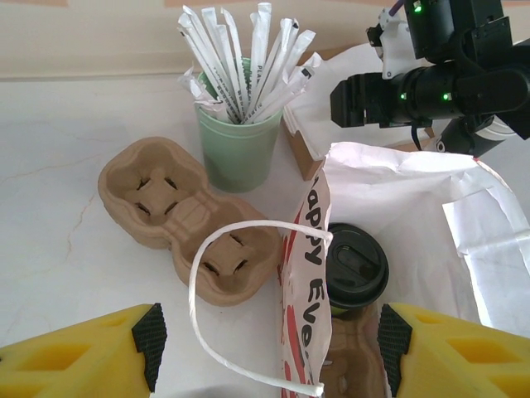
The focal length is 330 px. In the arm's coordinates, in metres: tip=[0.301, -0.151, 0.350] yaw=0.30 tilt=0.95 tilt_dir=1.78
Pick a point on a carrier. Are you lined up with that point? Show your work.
Carrier: at (186, 220)
Going straight down, the gripper lands at: (234, 361)
Gap right in the picture ≈ -0.060 m
Gap up in the picture ≈ 0.133 m
Picture right, in the arm's axes = (cos(yaw), sin(yaw)) = (cos(0.30), sin(0.30)) = (0.955, 0.296)
Picture up, in the arm's axes = (-sin(yaw), cos(yaw)) = (-0.296, 0.955)
Move = gap right · picture right + gap up · picture up = -0.060 · (0.955, 0.296) + 0.133 · (-0.296, 0.955) = (-0.097, 0.109) m
Target = tip + move = (0.301, -0.151) + (-0.097, 0.109) = (0.204, -0.042) m
Distance to move = √((-0.097)² + 0.109²) = 0.146 m
Lined up (within 0.02 m)? 0.146 ≥ 0.02, so no
